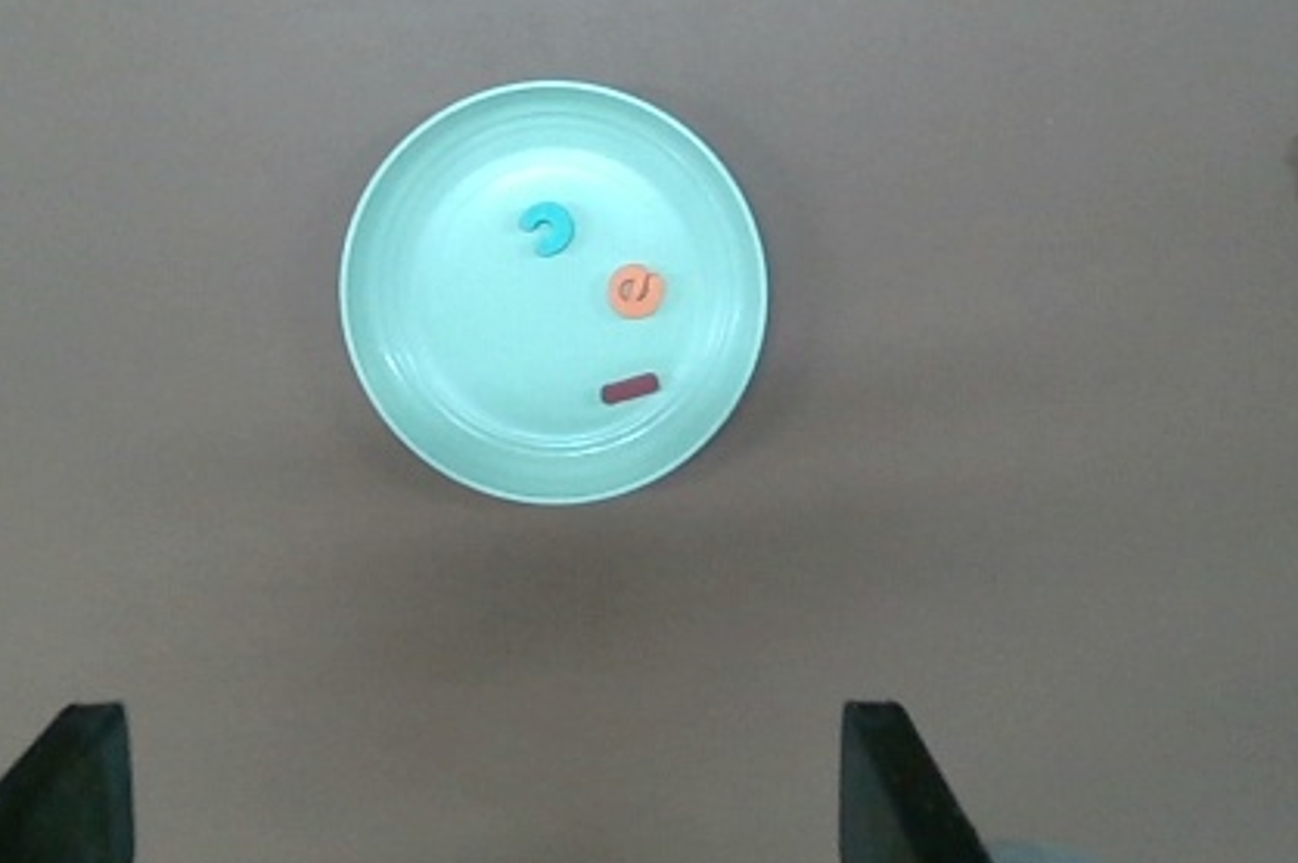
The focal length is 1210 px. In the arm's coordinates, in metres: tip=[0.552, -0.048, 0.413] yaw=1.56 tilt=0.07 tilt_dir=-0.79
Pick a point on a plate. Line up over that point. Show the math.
Plate: pixel (551, 259)
Spot straight below the gripper: (587, 283)
Offset right in the picture ≈ -0.017 m
Offset up in the picture ≈ 0.012 m
Picture right, in the arm's axes = (cos(yaw), sin(yaw)) = (cos(1.56), sin(1.56)) = (0.011, 1.000)
Picture up, in the arm's axes = (-sin(yaw), cos(yaw)) = (-1.000, 0.011)
Move = offset right × picture right + offset up × picture up = -0.017 × (0.011, 1.000) + 0.012 × (-1.000, 0.011) = (-0.012, -0.017) m
New position = tip + move = (0.552, -0.048) + (-0.012, -0.017) = (0.540, -0.065) m
Distance to move = √((-0.012)² + (-0.017)²) = 0.021 m
Lined up to begin with (within 0.02 m)? 0.021 ≥ 0.02, so no
